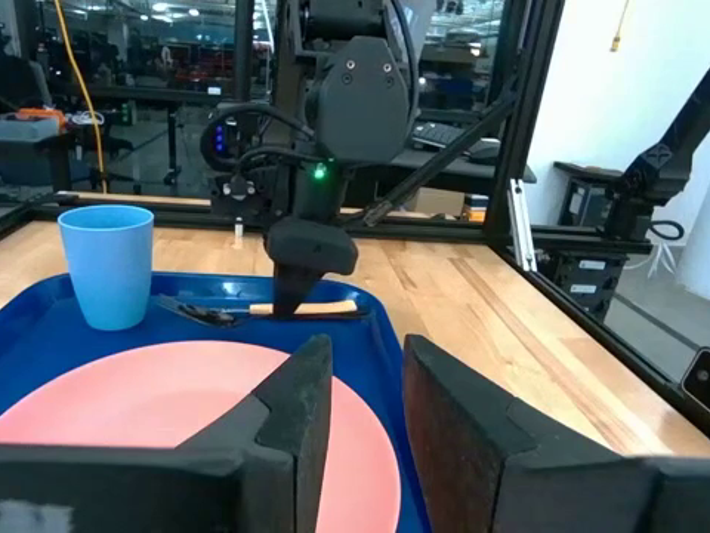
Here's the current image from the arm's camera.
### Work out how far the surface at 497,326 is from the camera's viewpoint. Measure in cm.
about 54.5 cm

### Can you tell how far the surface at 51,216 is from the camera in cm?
about 70.4 cm

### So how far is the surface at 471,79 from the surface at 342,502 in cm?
about 391.3 cm

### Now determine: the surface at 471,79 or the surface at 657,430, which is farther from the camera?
the surface at 471,79

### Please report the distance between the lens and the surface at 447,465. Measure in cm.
about 7.6 cm

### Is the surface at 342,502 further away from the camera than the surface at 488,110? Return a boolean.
false

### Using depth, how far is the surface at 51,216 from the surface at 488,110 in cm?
about 70.4 cm

